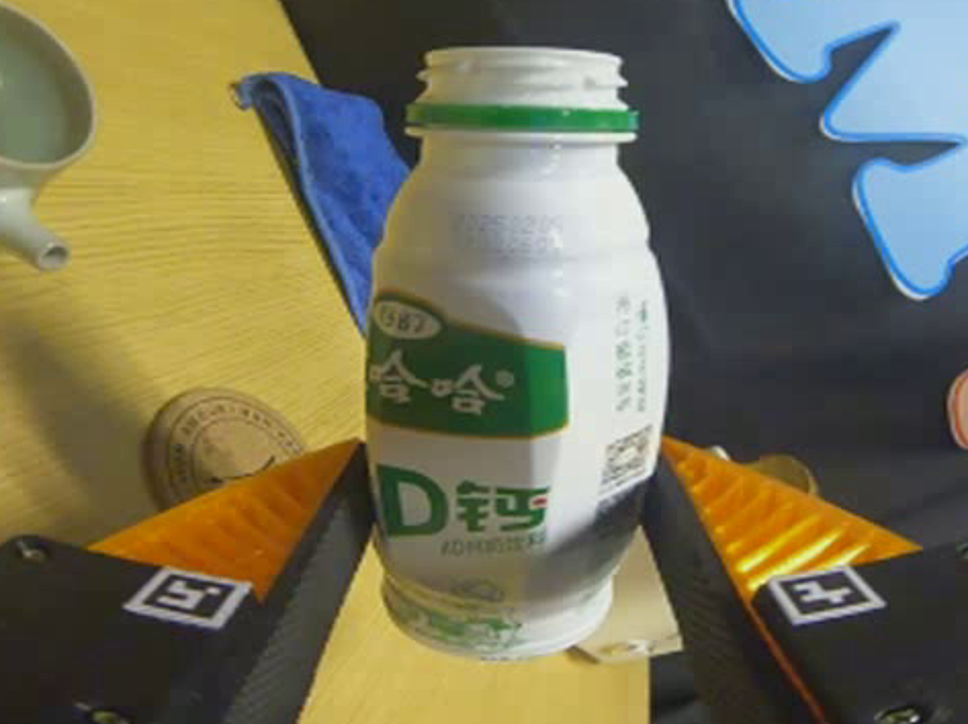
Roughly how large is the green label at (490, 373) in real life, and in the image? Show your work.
Physical size ≈ 3.4 cm
Edges: (366, 355), (565, 384)
Apparent size = √((565 − 366)² + (384 − 355)²) = 201 px
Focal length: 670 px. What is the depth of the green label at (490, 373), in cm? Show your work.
Distance from the camera = focal length × physical size / apparent size = 670 × 3.4 / 201 = 11.3 cm
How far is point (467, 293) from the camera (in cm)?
10.2
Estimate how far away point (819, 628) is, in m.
0.065
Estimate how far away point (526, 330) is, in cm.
10.2
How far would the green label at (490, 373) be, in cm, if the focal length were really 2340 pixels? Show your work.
Distance from the camera = focal length × physical size / apparent size = 2340 × 3.4 / 201 = 39.6 cm
